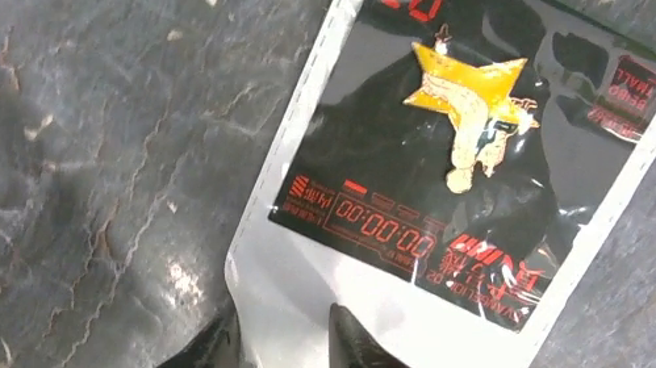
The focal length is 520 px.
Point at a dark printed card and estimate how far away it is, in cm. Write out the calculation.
Pixel: (483, 115)
Opposite edges: (331, 74), (603, 198)
Size in pixels = √((603 − 331)² + (198 − 74)²) = 299 px
Actual size ≈ 8.3 cm
Depth = focal length × actual size / size in pixels = 520 × 8.3 / 299 = 14.4 cm
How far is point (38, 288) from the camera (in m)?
0.15
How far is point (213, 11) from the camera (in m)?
0.13
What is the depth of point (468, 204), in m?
0.14
